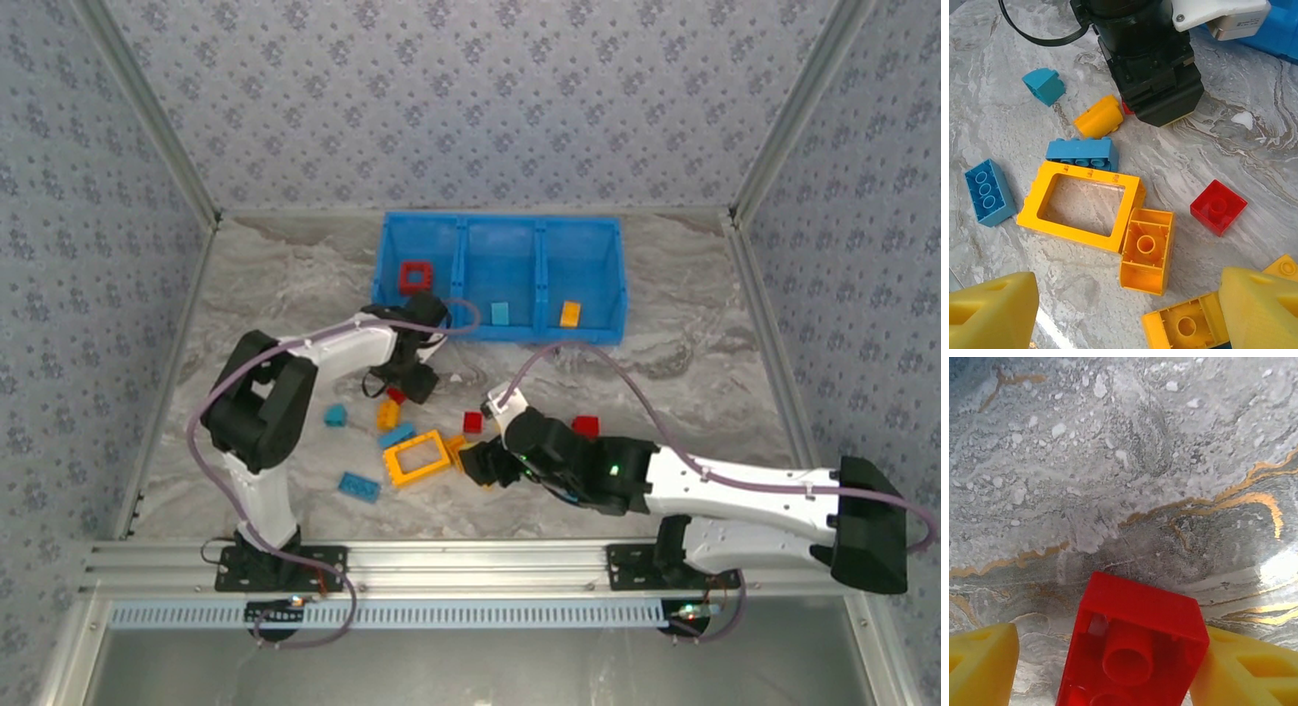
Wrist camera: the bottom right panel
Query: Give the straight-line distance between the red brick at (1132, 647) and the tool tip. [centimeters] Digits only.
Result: 2.8
